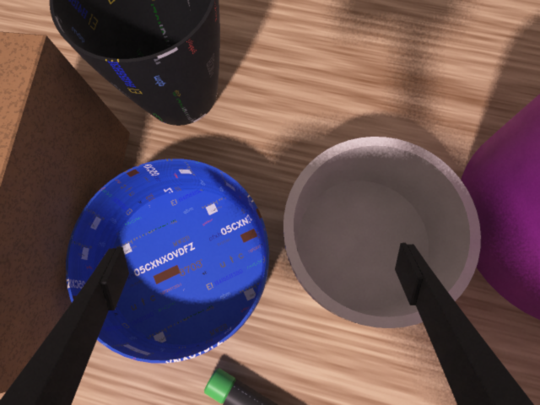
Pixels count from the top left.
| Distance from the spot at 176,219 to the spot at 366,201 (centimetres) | 11.7 cm |
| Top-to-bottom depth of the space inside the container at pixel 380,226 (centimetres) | 4.7 cm |
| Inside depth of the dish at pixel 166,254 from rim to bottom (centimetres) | 3.9 cm |
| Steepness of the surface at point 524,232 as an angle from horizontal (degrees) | 90° |
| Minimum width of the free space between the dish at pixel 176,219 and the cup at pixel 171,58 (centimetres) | 3.2 cm |
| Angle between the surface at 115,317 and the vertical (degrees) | 11° |
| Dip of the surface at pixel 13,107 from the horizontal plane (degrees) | 0° |
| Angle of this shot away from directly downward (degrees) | 16° |
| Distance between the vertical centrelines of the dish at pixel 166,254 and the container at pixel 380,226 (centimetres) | 10.6 cm |
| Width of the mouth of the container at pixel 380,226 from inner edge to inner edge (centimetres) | 8.4 cm |
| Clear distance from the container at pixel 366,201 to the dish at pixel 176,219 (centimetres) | 0.8 cm |
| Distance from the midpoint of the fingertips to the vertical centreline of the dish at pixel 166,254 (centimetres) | 5.2 cm |
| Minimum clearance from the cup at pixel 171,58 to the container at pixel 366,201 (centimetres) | 7.4 cm |
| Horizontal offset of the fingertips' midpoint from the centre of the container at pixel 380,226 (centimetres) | 5.9 cm |
